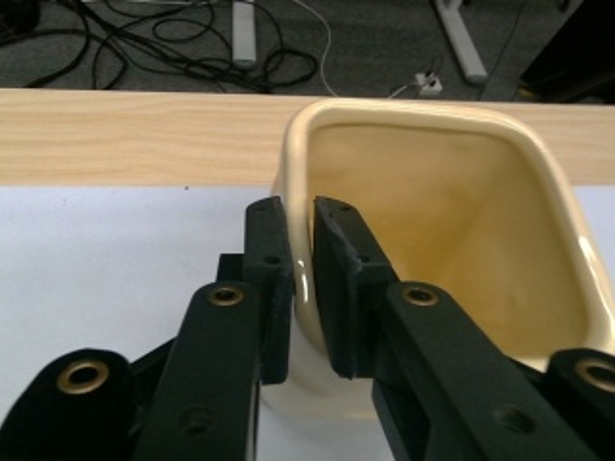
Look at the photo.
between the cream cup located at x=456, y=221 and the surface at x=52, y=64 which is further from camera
The surface at x=52, y=64
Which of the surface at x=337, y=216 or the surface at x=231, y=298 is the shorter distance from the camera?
The surface at x=231, y=298
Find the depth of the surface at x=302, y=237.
110 mm
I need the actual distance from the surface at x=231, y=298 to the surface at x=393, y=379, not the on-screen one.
32 mm
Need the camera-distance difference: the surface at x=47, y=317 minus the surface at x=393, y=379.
106 mm
